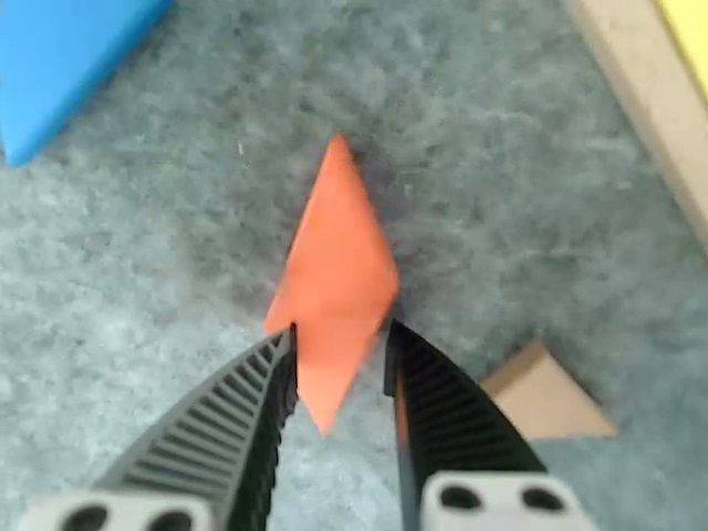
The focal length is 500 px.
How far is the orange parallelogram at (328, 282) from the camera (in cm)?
11.1
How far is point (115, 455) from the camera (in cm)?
13.8
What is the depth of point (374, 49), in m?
0.097
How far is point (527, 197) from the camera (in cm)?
10.9
